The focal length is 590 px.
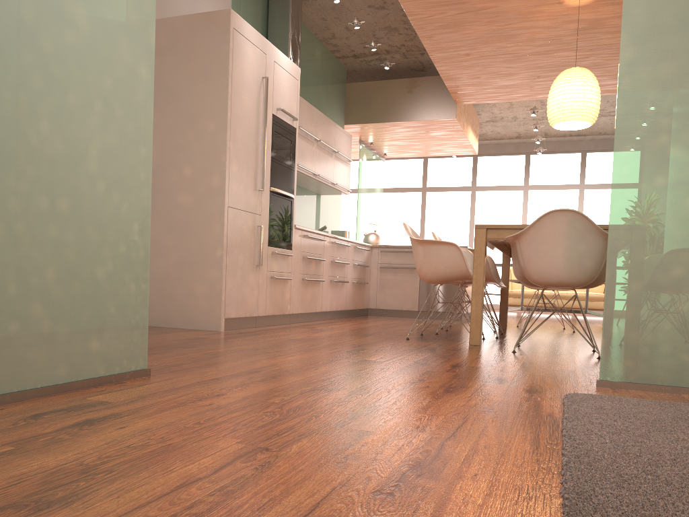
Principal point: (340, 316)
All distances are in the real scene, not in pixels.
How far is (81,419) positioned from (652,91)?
2322mm

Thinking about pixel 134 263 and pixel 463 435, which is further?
pixel 134 263

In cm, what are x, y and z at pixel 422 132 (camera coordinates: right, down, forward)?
(119, -265, 859)

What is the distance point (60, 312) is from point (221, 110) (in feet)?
9.23

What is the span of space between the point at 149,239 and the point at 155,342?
1.29 m

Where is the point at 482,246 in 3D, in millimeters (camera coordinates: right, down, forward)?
(950, -463, 3955)

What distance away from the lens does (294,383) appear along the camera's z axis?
218 centimetres

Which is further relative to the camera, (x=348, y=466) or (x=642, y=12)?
(x=642, y=12)

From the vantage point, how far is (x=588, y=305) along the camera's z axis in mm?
9665

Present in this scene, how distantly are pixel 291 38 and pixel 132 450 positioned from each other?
5.65m

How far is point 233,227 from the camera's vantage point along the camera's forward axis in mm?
4367

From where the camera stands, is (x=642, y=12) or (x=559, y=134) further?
(x=559, y=134)

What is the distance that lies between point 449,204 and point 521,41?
653 centimetres

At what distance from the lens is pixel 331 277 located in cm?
627

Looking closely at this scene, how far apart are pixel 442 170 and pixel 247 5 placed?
720 centimetres

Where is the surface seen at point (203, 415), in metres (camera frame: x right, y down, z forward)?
(-0.37, 0.27, 1.61)

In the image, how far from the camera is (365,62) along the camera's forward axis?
804cm

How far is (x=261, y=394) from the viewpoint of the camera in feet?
6.34

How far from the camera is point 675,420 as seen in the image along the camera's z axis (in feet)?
5.56

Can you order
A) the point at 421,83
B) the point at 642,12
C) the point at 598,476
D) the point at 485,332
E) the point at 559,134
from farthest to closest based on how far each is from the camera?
the point at 559,134 > the point at 421,83 > the point at 485,332 > the point at 642,12 > the point at 598,476

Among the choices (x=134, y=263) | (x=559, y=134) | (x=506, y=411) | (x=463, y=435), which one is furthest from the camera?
(x=559, y=134)

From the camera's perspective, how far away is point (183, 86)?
14.2ft

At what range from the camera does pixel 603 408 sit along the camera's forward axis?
182 centimetres
